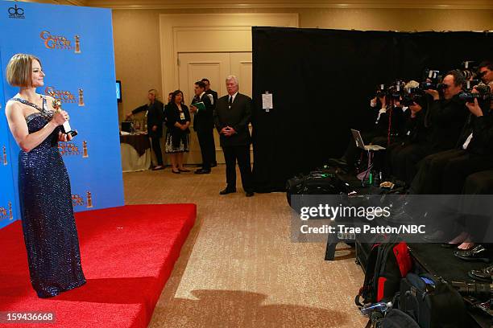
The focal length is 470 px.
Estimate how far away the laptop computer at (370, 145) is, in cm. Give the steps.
Edge pixels: (351, 129), (384, 150)
True size ≈ 41.4 cm
Size in the image = sqrt((384 - 351)^2 + (150 - 129)^2) = 39 px
Depth = focal length * true size / size in the image = 470 * 41.4 / 39 = 498.9 cm
